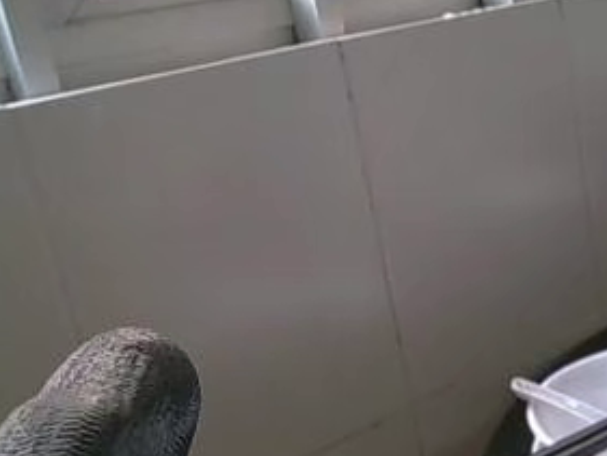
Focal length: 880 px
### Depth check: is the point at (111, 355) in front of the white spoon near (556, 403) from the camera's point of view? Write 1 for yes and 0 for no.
1

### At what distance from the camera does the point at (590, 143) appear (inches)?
25.7 inches

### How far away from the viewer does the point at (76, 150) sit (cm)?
44.7 centimeters

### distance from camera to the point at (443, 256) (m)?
0.577 meters

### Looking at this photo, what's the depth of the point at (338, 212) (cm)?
53.1 centimeters

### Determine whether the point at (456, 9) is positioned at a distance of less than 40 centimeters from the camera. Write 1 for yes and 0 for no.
0

